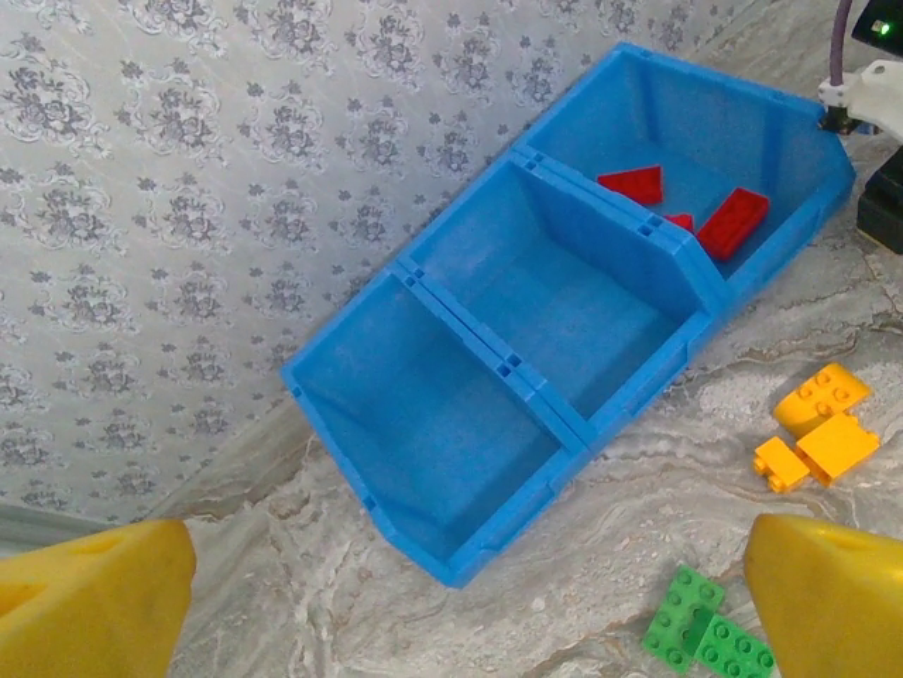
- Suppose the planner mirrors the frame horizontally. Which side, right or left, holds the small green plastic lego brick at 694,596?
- left
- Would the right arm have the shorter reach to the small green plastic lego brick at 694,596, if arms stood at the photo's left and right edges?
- yes
